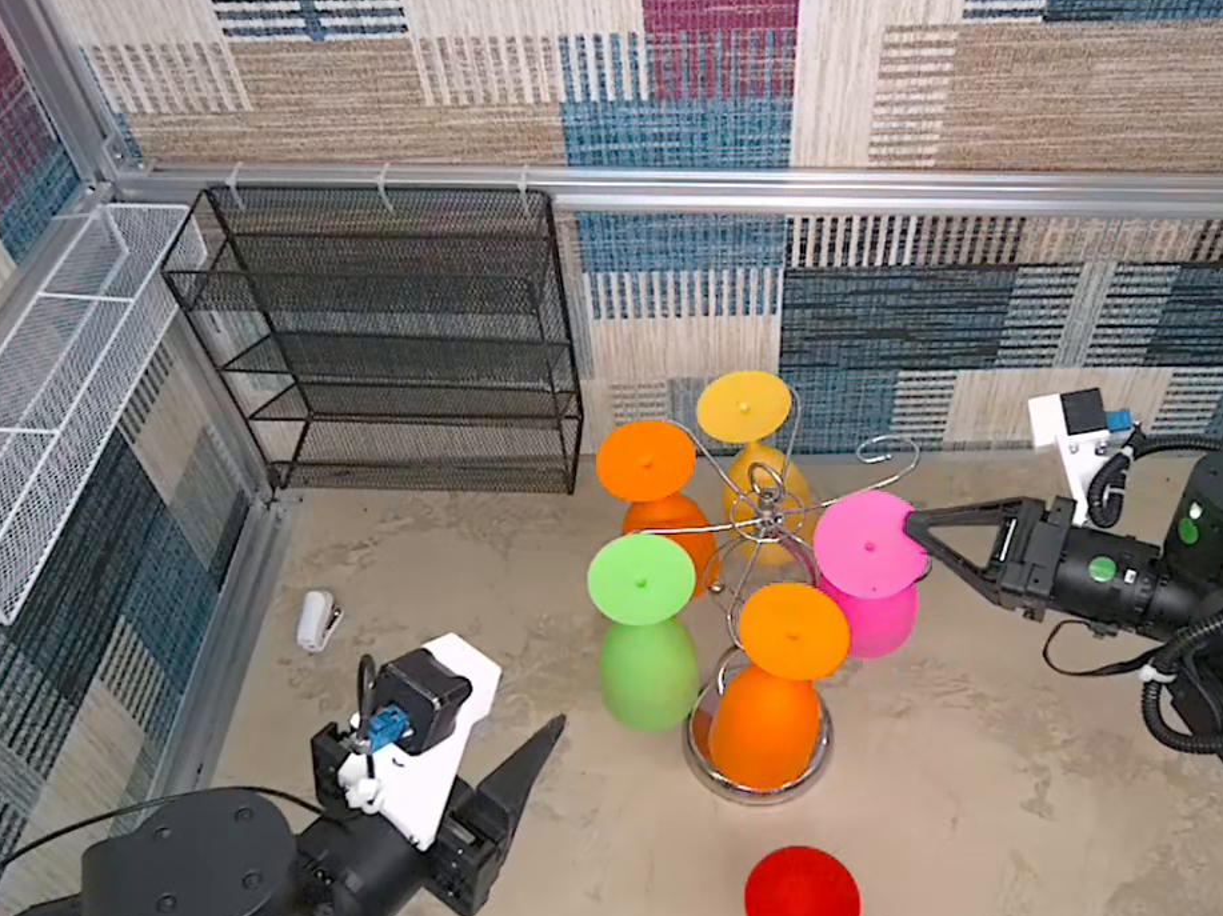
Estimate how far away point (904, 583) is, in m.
0.68
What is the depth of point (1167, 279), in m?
1.10
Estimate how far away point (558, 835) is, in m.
0.94
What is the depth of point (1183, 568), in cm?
57.7
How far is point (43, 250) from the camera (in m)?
0.87
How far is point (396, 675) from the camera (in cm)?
40.2
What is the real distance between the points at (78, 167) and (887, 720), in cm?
92.1
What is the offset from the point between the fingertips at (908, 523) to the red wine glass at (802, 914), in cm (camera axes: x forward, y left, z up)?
11.8, 6.1, -30.3
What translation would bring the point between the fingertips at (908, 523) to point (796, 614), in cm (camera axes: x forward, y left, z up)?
1.0, 7.4, -6.1
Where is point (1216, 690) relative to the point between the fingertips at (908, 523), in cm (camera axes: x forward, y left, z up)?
-12.3, -14.5, -9.6
